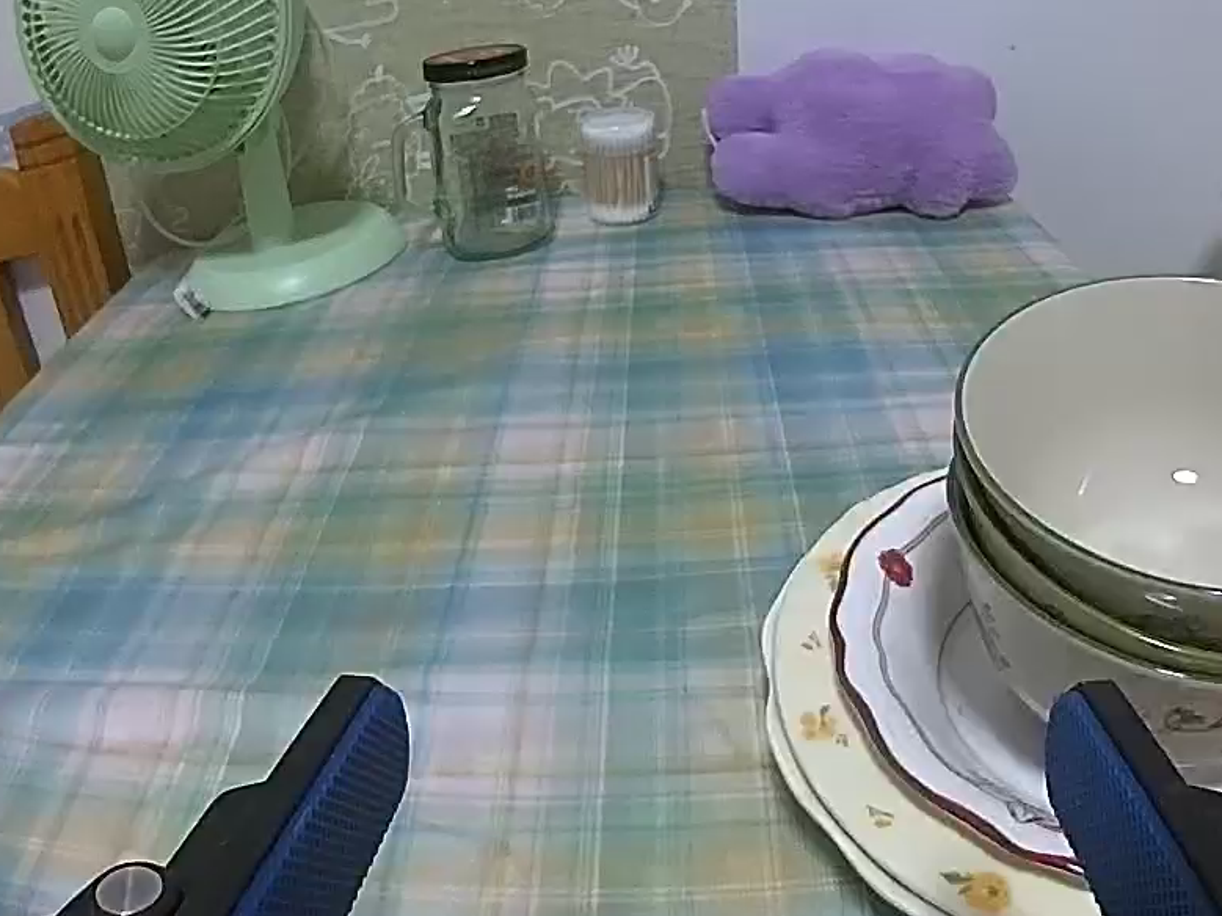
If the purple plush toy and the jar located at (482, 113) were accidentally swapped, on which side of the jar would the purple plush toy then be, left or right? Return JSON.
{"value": "left"}

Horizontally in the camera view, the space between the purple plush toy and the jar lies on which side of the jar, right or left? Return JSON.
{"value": "right"}

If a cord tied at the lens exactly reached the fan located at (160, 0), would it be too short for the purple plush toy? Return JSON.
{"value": "yes"}

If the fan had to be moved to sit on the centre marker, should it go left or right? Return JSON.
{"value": "right"}

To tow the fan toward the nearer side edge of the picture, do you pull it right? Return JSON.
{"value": "no"}

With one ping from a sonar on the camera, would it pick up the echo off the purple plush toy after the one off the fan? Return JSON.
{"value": "yes"}

